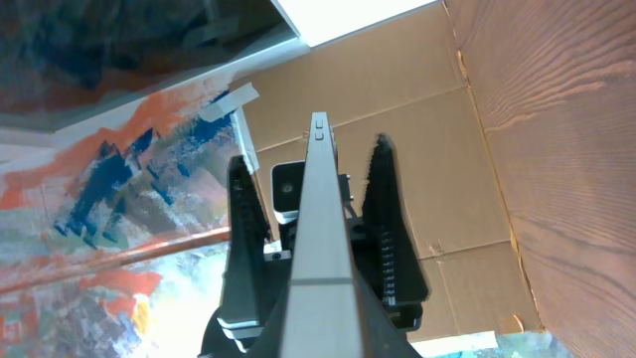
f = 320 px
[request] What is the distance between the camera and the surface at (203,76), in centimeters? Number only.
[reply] 90.9
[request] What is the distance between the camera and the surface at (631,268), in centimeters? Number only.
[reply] 35.5
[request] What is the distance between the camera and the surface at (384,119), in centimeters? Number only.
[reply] 79.9
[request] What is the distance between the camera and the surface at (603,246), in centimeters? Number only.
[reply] 39.5
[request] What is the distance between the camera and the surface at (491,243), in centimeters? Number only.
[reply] 74.3
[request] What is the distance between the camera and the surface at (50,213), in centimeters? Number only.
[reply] 105.5
